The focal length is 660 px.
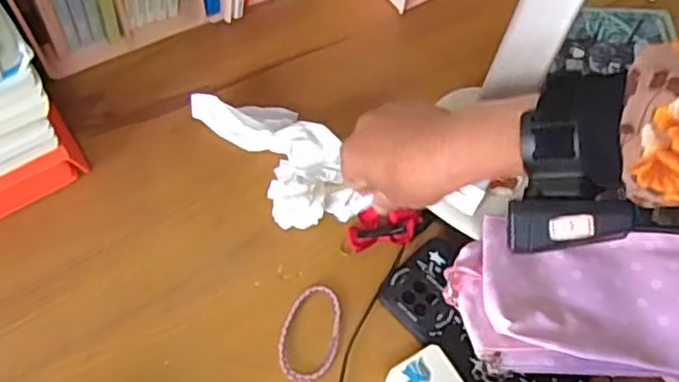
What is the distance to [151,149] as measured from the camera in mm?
578

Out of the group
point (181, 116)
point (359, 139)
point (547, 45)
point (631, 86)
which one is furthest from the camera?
point (181, 116)

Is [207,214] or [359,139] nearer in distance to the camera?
[359,139]

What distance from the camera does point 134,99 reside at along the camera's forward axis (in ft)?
2.031

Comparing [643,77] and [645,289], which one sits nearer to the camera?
[643,77]

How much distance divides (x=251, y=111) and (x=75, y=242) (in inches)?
7.55

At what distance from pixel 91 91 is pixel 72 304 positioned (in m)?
0.211

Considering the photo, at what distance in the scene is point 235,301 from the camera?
0.524 metres

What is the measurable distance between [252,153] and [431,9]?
26.3 centimetres

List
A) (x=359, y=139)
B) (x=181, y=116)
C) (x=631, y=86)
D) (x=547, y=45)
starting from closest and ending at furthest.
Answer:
(x=631, y=86), (x=547, y=45), (x=359, y=139), (x=181, y=116)

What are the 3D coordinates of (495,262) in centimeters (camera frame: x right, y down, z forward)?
(11.6, 5.3, 49.9)

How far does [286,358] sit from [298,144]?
17.8 cm

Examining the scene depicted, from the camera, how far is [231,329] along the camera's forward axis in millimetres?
515

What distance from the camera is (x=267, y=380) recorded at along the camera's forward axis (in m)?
0.499

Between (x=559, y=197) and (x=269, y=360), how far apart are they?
249 mm

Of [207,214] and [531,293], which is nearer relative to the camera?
[531,293]

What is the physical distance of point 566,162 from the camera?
385mm

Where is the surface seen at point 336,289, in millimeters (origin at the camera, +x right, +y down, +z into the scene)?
(-2, 80, 537)

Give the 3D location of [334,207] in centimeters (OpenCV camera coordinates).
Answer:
(-0.4, 1.4, 55.1)

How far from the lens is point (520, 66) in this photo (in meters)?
0.437

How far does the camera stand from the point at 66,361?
49.0 cm

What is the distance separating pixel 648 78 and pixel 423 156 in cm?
13.3

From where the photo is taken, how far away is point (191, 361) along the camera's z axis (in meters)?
0.501
